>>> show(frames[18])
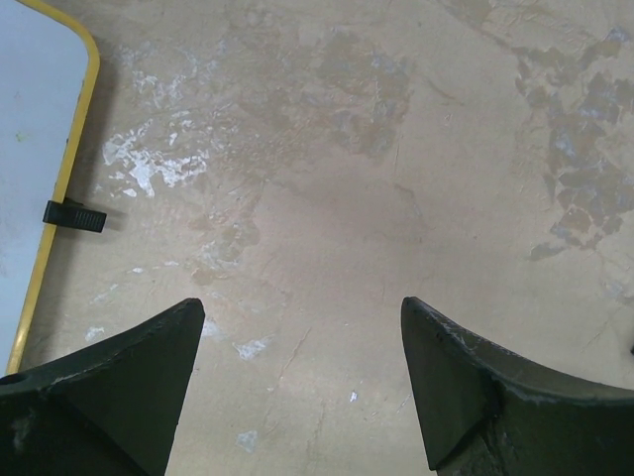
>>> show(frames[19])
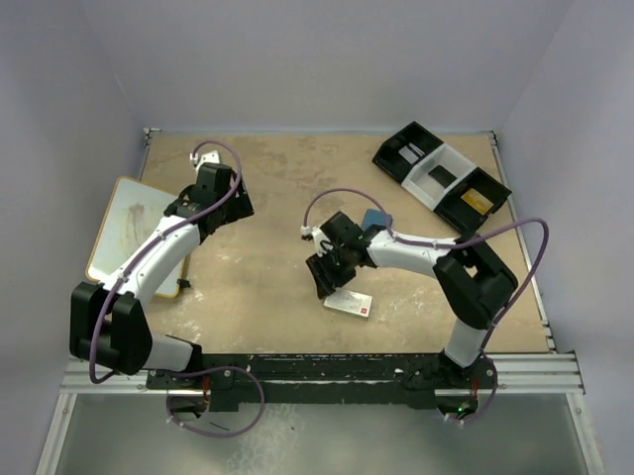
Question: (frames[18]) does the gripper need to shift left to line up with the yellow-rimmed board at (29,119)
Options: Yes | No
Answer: Yes

